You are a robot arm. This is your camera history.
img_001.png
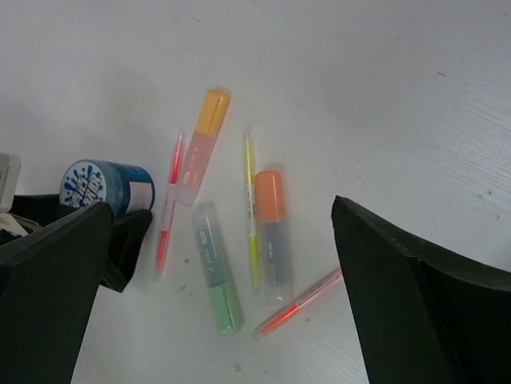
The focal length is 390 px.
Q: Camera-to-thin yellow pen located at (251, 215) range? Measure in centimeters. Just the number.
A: 35.8
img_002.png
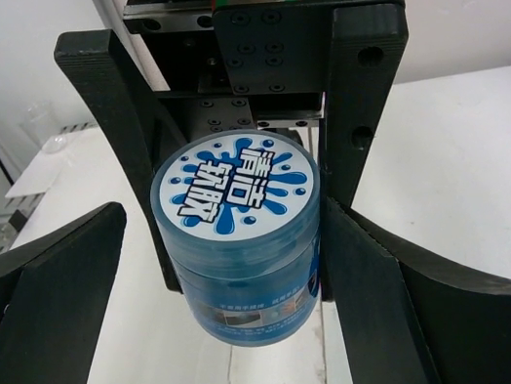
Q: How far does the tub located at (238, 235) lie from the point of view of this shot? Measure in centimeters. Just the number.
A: 12.4
